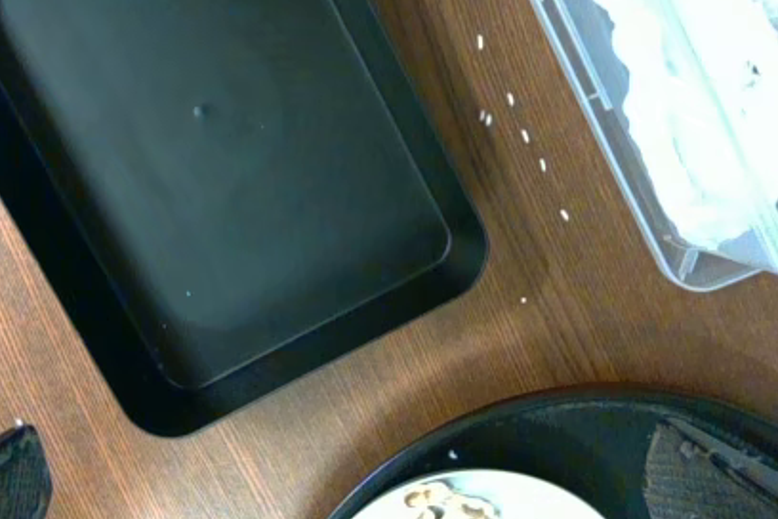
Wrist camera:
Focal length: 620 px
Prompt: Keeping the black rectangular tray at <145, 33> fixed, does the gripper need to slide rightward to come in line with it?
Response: No.

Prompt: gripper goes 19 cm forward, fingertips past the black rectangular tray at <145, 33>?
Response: No.

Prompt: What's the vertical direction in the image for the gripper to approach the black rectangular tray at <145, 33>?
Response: up

